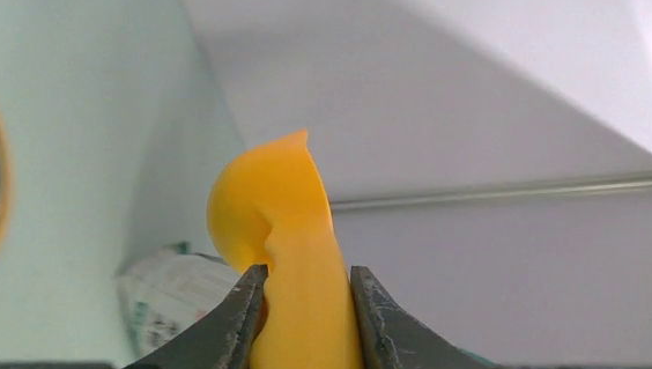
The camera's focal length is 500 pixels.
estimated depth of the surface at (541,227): 107.8 centimeters
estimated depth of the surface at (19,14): 39.5 centimeters
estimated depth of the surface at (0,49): 37.0 centimeters
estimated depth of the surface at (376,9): 76.4 centimeters
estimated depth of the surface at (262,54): 82.7 centimeters
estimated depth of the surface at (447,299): 100.9 centimeters
